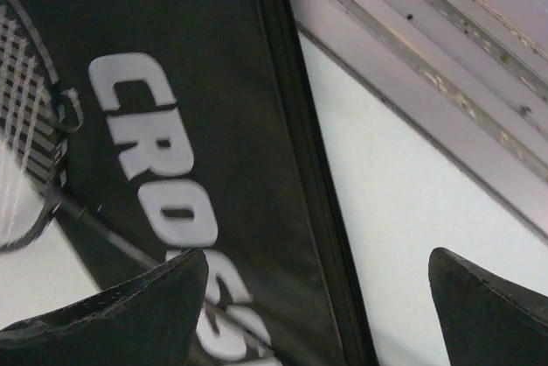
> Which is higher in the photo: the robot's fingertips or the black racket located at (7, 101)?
the black racket located at (7, 101)
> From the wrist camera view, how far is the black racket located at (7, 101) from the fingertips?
24.9 cm
